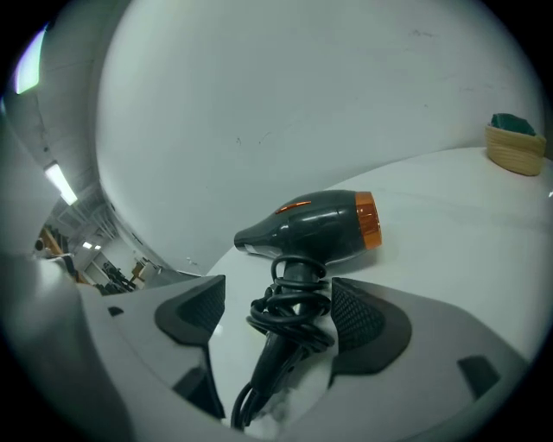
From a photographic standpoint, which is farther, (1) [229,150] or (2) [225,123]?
(1) [229,150]

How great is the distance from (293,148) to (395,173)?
258mm

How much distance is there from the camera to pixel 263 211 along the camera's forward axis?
490 millimetres

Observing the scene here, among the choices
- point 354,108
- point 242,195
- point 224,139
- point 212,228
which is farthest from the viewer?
point 212,228

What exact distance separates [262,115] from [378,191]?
331mm

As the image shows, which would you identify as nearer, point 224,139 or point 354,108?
point 354,108

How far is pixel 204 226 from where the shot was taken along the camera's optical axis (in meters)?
0.68

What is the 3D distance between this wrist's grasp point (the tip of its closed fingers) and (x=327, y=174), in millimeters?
330

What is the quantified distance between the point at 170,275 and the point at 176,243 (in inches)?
73.75

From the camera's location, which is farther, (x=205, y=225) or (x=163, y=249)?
(x=163, y=249)

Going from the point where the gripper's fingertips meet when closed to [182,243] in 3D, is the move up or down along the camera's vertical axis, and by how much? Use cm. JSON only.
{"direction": "down", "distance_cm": 15.8}

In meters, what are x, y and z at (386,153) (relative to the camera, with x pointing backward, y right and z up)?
(-0.255, 0.282, 0.166)

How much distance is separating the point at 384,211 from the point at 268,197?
1.117 ft

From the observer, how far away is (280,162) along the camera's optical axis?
36.0cm

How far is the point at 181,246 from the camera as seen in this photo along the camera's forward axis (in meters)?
1.01

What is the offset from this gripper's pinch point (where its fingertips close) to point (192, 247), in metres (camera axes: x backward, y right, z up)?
(-0.821, -0.668, -0.183)

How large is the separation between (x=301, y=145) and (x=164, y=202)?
0.85m

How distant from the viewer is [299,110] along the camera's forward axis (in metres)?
0.26

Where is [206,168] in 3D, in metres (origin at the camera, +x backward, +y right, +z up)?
(-0.439, -0.264, 0.185)

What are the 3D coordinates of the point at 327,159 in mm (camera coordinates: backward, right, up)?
(-317, 137, 156)

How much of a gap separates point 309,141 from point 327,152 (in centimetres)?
5.3

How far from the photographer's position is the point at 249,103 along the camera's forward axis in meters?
0.27

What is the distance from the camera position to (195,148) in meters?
0.40

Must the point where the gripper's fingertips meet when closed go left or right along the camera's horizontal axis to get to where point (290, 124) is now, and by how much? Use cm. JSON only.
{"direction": "right", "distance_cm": 4.3}

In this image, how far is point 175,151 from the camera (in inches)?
16.63

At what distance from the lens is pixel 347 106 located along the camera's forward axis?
223mm

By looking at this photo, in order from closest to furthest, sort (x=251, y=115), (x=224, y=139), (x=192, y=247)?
(x=251, y=115)
(x=224, y=139)
(x=192, y=247)
